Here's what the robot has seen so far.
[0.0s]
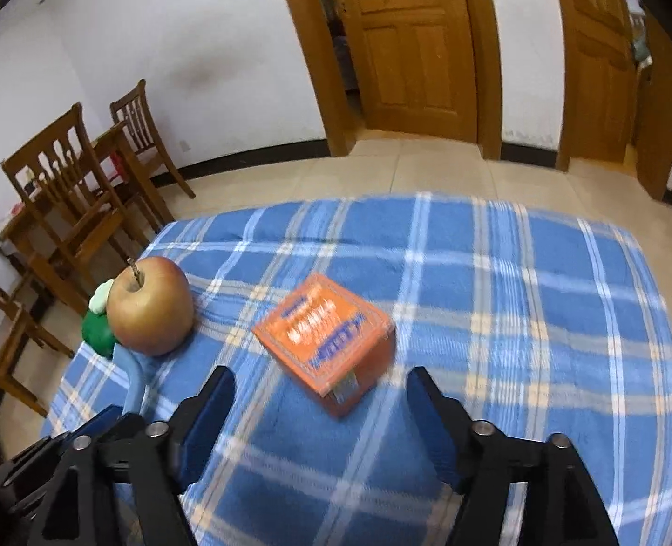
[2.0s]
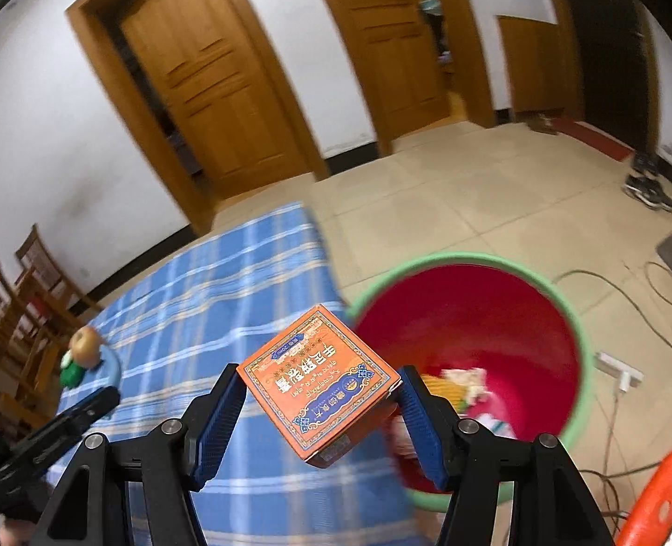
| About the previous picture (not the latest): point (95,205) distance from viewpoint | 34.0 inches |
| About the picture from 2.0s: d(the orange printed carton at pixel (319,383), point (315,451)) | 0.9 inches |
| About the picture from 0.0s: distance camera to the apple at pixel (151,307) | 6.0 inches |
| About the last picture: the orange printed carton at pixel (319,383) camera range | 3.7 inches |
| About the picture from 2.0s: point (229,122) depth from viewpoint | 67.1 inches |
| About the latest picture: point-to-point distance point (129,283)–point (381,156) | 81.9 inches |
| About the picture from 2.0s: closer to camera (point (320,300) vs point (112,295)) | point (320,300) |
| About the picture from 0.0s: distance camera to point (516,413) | 4.4 inches |
